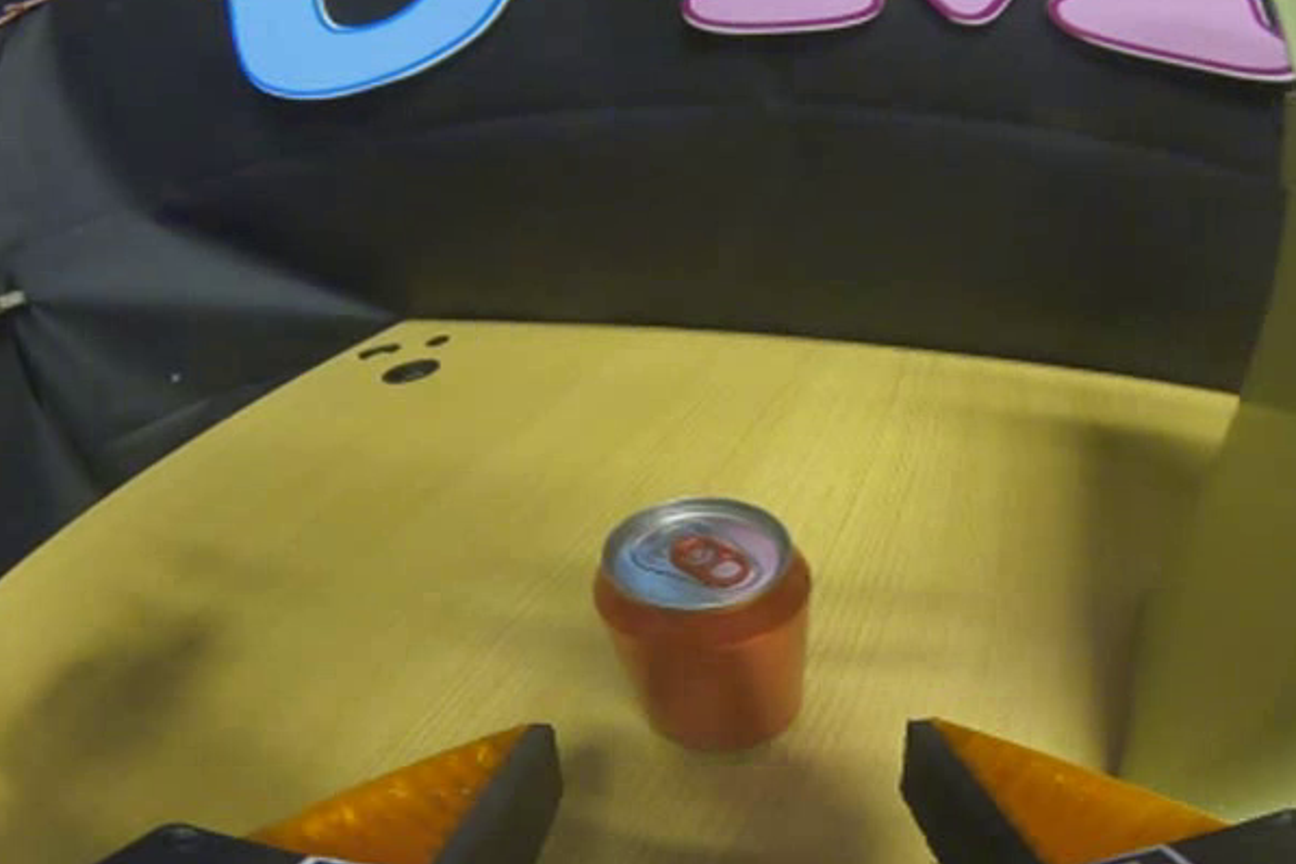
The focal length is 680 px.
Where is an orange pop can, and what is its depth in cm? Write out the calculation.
Location: (704, 582)
Edges: (606, 624), (806, 624)
Apparent span = 806 - 606 = 200 px
Actual span ≈ 6.3 cm
Distance = focal length * actual span / apparent span = 680 * 6.3 / 200 = 21.4 cm
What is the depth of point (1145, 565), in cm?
33.4
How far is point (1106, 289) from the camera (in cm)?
44.5
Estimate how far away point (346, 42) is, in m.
0.364
